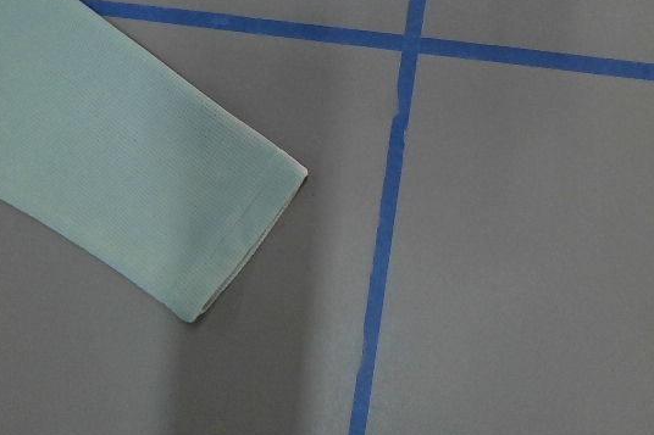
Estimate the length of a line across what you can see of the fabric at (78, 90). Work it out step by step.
Real size ≈ 13.6 cm
Opposite edges: (0, 197), (121, 33)
Size in the image = √((121 − 0)² + (197 − 33)²) = 204 px
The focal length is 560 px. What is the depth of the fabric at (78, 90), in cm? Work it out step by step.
Depth = focal length × real size ÷ size in the image = 560 × 13.6 ÷ 204 = 37.3 cm
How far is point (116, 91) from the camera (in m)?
0.37
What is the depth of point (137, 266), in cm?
36.6
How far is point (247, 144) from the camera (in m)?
0.36
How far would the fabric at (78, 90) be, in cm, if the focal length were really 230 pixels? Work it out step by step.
Depth = focal length × real size ÷ size in the image = 230 × 13.6 ÷ 204 = 15.3 cm
